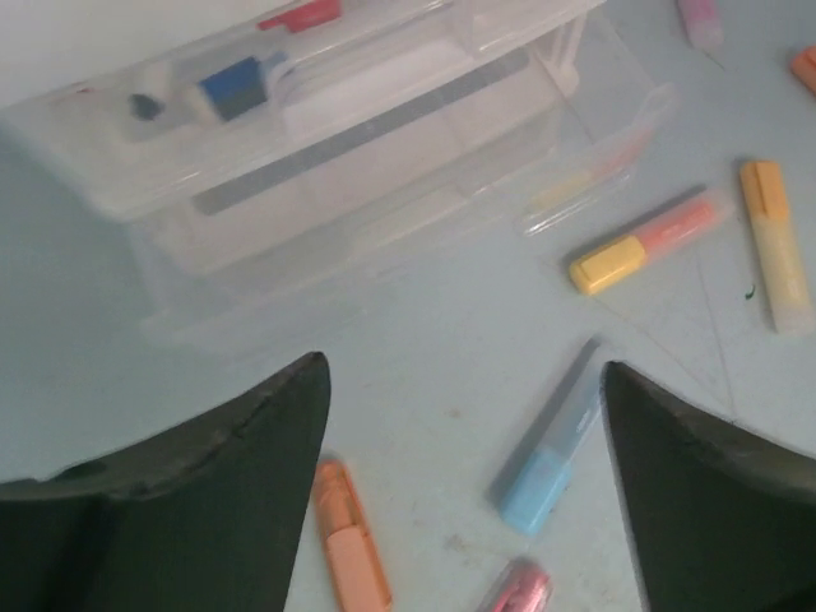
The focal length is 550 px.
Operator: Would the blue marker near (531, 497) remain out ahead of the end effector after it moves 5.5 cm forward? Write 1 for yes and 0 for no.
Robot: 0
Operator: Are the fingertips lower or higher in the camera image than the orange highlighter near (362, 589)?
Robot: Higher
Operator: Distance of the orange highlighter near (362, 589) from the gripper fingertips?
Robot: About 19.1 cm
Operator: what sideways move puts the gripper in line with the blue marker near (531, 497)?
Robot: Right by 3.3 cm
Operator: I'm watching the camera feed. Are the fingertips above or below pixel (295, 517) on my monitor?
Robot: Above
